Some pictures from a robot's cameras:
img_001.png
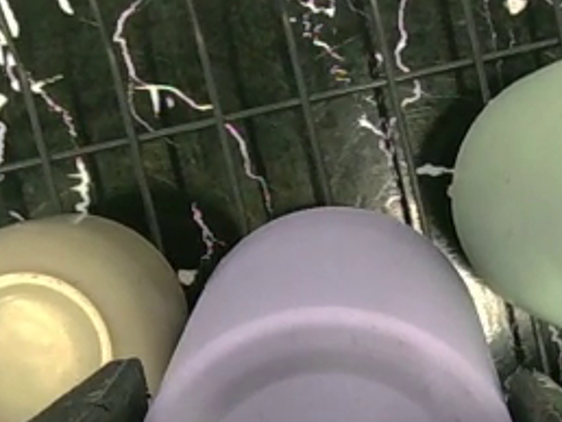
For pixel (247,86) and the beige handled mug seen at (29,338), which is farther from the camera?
Looks like pixel (247,86).
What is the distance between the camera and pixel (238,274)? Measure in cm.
15.1 centimetres.
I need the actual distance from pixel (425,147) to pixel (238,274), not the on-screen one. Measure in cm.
I get 13.6 centimetres.
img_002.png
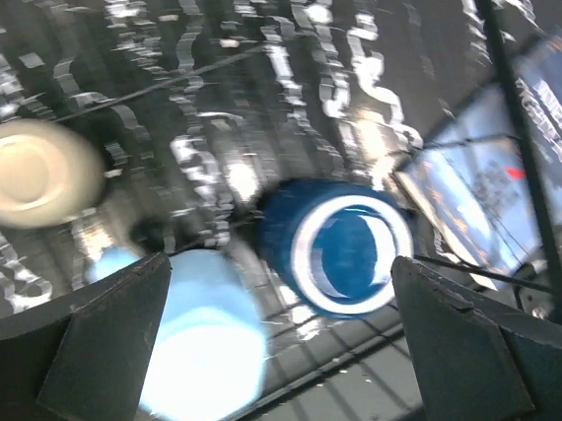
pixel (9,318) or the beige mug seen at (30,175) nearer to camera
It's pixel (9,318).
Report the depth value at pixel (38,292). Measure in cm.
28.9 centimetres, roughly.
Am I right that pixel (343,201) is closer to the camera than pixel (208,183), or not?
yes
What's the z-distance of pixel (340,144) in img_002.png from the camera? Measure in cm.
Roughly 33.2 centimetres from the viewpoint.
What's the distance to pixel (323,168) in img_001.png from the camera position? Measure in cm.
27.3 centimetres from the camera.
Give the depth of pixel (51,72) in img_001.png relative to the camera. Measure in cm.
Maybe 27.9 centimetres.
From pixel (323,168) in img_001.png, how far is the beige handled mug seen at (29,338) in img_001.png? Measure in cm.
Straight line: 11.2 centimetres.
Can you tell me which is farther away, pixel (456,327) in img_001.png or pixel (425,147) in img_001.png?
Pixel (425,147) in img_001.png lies farther out.
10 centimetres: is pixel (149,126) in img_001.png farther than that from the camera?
yes
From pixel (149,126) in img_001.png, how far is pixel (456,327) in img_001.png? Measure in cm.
Close to 16.7 centimetres.
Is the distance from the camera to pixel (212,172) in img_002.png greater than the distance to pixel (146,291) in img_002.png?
yes
